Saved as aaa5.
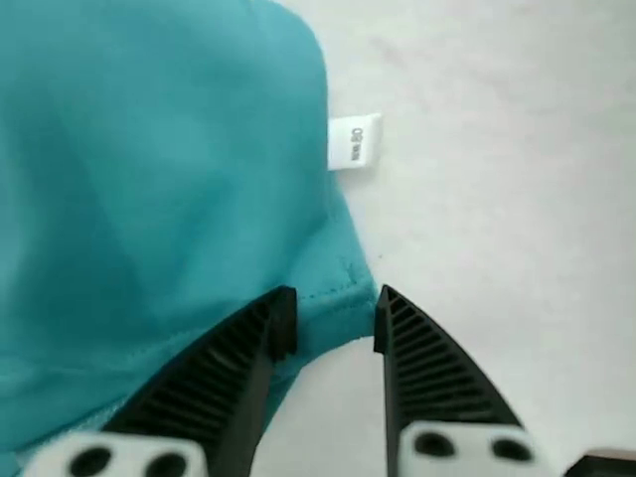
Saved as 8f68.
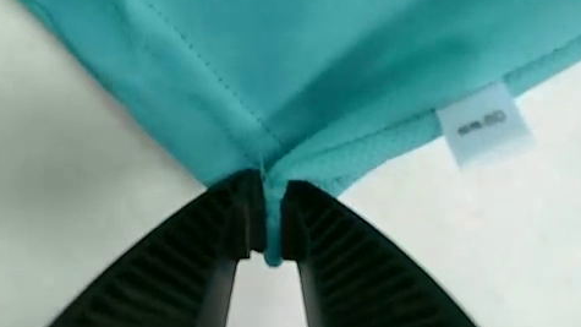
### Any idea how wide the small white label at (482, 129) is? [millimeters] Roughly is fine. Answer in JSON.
{"answer_mm": 19}

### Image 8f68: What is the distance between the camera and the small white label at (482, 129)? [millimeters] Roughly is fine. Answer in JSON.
{"answer_mm": 135}

